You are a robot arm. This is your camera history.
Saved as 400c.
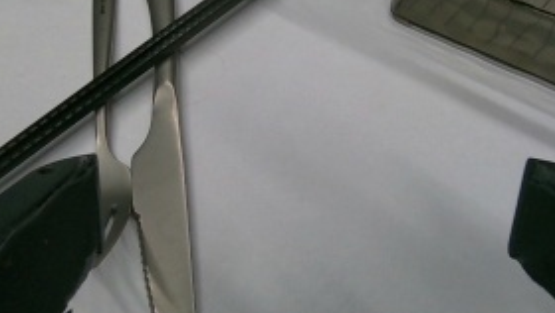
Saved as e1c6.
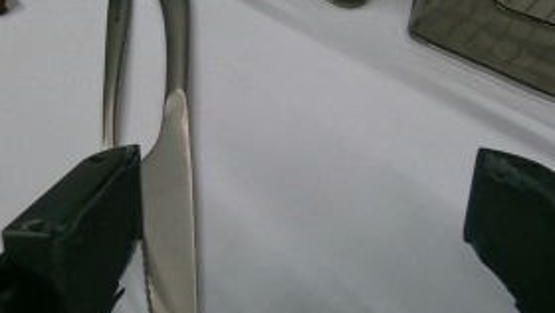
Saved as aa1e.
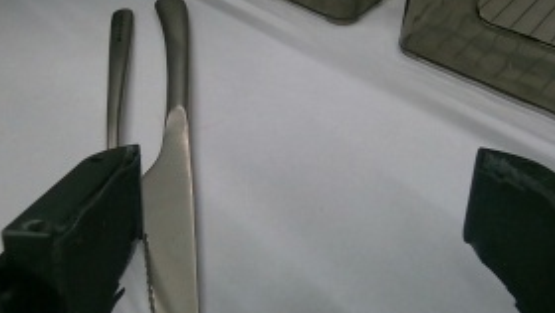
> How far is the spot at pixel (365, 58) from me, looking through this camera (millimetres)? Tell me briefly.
Approximately 211 mm.
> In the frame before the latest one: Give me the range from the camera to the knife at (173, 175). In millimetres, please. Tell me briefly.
I'd estimate 160 mm.
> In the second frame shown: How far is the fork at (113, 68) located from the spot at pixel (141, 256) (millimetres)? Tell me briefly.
It's about 100 mm.
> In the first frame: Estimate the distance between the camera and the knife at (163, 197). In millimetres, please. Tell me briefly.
159 mm or so.
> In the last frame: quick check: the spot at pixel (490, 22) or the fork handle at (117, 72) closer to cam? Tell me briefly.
The spot at pixel (490, 22) is closer.
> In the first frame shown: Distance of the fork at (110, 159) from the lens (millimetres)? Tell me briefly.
The camera is 169 mm from the fork at (110, 159).
